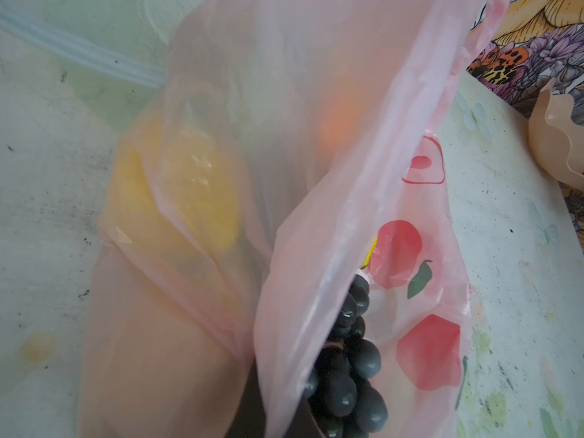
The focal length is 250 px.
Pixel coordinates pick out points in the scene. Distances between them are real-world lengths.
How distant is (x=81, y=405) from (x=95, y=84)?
0.567 ft

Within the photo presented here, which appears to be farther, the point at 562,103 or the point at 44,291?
the point at 562,103

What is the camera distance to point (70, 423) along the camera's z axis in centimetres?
11.0

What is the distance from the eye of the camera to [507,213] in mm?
422

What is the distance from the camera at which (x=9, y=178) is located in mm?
118

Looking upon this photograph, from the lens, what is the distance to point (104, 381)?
0.120m

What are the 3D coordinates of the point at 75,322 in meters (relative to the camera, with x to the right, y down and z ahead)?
(-0.111, 0.049, 0.119)

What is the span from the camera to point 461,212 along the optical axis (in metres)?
0.348

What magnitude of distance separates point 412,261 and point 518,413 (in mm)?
240

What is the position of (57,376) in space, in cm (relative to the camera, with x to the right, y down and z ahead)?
(-11.2, 7.0, 11.1)

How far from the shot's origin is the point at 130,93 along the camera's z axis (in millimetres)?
160

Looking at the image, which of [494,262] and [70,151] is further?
[494,262]

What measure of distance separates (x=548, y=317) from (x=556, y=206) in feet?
0.923

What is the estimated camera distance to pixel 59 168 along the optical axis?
0.129 m

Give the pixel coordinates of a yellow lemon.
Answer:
(193, 190)

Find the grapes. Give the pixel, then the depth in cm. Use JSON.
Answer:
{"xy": [346, 379], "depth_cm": 12.8}

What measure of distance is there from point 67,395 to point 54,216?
0.274ft

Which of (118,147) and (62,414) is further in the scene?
(118,147)

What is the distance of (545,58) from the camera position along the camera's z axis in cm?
50.7
